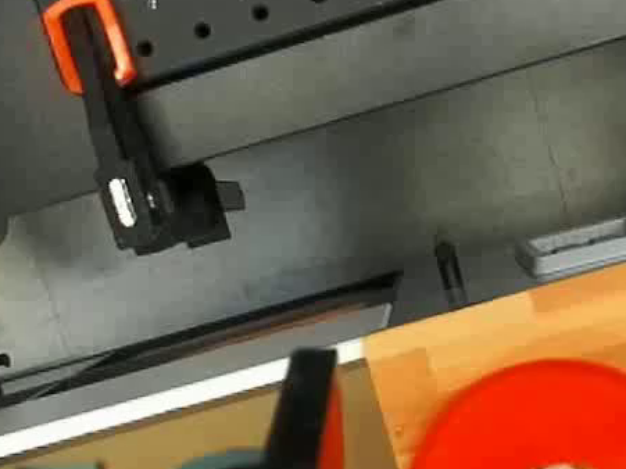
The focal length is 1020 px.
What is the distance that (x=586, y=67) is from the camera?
1.285 meters

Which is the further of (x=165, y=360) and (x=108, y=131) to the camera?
(x=165, y=360)

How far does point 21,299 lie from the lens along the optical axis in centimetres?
144.0

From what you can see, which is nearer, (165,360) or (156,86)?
(156,86)

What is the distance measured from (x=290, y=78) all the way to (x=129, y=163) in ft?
0.292

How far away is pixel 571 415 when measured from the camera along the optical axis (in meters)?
0.609

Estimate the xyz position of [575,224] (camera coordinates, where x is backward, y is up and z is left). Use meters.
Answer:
(-1.310, 0.014, -0.345)

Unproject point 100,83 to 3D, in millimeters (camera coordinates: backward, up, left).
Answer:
(-455, 64, 89)

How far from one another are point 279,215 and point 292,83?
0.888m

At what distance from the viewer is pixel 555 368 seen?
0.609 m

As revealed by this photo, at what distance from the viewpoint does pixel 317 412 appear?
13.1 centimetres

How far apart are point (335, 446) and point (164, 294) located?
128.1 centimetres

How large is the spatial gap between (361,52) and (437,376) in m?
0.241

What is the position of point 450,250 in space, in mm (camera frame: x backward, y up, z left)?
(-1174, -19, -161)

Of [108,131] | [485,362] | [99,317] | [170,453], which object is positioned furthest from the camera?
[99,317]

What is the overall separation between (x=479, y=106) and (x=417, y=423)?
29.29 inches

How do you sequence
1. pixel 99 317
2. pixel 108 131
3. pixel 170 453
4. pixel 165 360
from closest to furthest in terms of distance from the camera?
pixel 108 131
pixel 170 453
pixel 165 360
pixel 99 317

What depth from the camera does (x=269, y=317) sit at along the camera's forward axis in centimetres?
131.7

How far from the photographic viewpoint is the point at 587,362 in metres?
0.604

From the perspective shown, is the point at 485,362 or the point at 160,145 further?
the point at 485,362

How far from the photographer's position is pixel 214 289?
139.8cm

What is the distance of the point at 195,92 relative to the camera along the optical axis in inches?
19.43

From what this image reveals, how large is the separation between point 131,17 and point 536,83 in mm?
902
